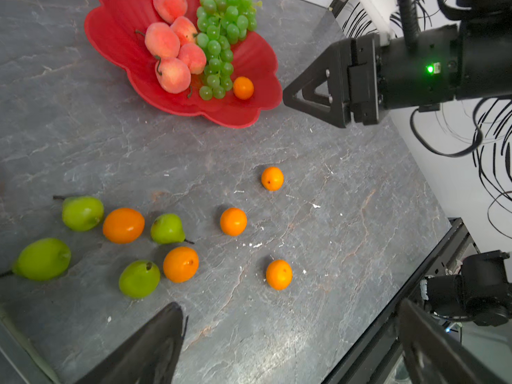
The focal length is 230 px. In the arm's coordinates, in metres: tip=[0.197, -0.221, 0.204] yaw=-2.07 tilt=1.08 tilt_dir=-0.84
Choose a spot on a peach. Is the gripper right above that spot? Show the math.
Peach: at (170, 3)
Going straight down, the gripper lands at: (189, 315)
Error right in the image ≈ -0.110 m
Error up in the image ≈ 0.362 m
Image right, in the arm's axes = (cos(yaw), sin(yaw)) = (cos(-2.07), sin(-2.07)) = (-0.479, -0.878)
Image up, in the arm's axes = (-sin(yaw), cos(yaw)) = (0.878, -0.479)
Move = error right × image right + error up × image up = -0.110 × (-0.479, -0.878) + 0.362 × (0.878, -0.479) = (0.371, -0.077) m
Goal = tip + move = (0.197, -0.221) + (0.371, -0.077) = (0.568, -0.298) m
Length of the move = √(0.371² + (-0.077)²) = 0.379 m
Lined up (within 0.02 m)? 0.379 ≥ 0.02, so no
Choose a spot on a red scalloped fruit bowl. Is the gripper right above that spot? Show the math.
Red scalloped fruit bowl: at (124, 13)
Going straight down, the gripper lands at: (189, 315)
Error right in the image ≈ -0.154 m
Error up in the image ≈ 0.326 m
Image right, in the arm's axes = (cos(yaw), sin(yaw)) = (cos(-2.07), sin(-2.07)) = (-0.479, -0.878)
Image up, in the arm's axes = (-sin(yaw), cos(yaw)) = (0.878, -0.479)
Move = error right × image right + error up × image up = -0.154 × (-0.479, -0.878) + 0.326 × (0.878, -0.479) = (0.360, -0.021) m
Goal = tip + move = (0.197, -0.221) + (0.360, -0.021) = (0.557, -0.242) m
Length of the move = √(0.360² + (-0.021)²) = 0.361 m
Lined up (within 0.02 m)? 0.361 ≥ 0.02, so no
